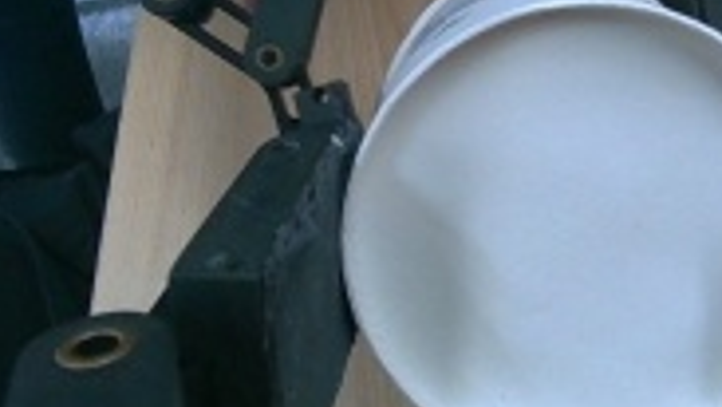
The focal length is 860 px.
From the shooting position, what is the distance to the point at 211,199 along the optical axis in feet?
0.859

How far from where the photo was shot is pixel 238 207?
0.272 ft

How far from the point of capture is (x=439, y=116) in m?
0.085

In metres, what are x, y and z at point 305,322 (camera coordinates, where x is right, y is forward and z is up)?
(-0.005, 0.080, -0.010)

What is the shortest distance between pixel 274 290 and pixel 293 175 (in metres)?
0.018

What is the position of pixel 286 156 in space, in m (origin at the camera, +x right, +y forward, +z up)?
(-0.007, 0.093, 0.005)

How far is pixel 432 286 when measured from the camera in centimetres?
8.9

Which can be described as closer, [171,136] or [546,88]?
[546,88]

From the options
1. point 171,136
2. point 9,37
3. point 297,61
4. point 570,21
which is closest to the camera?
point 570,21

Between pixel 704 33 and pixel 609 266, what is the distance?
0.084ft

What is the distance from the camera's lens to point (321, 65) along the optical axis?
283mm

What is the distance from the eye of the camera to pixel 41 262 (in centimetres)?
35.5

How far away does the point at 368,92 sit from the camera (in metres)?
0.273

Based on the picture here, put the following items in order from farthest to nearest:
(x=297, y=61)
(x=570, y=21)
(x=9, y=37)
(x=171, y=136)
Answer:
(x=9, y=37) > (x=171, y=136) > (x=297, y=61) > (x=570, y=21)

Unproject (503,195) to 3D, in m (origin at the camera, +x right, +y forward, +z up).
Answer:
(0.015, 0.086, 0.001)

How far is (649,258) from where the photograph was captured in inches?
3.37

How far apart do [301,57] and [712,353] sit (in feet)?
0.342

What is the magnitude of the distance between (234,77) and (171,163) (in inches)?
1.46

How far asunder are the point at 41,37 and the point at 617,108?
459 millimetres

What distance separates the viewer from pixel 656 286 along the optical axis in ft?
0.283

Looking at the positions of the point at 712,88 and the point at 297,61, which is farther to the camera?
the point at 297,61
